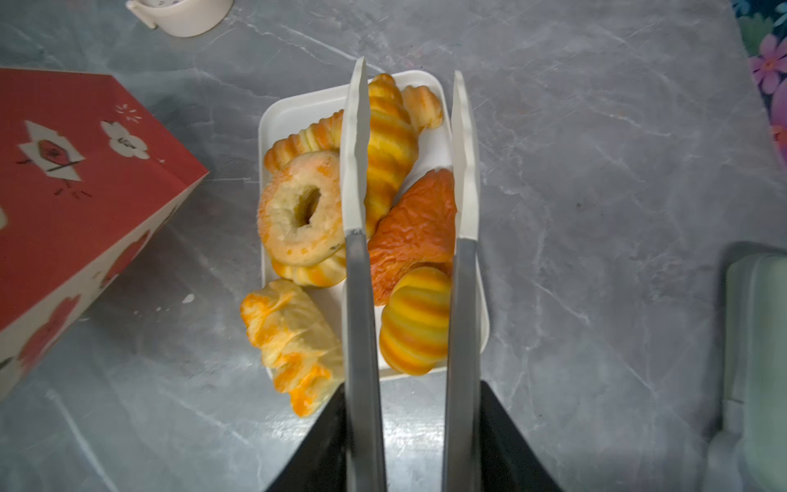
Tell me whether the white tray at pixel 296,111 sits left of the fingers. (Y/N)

Y.

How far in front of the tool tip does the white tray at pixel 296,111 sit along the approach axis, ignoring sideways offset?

30.6 cm.

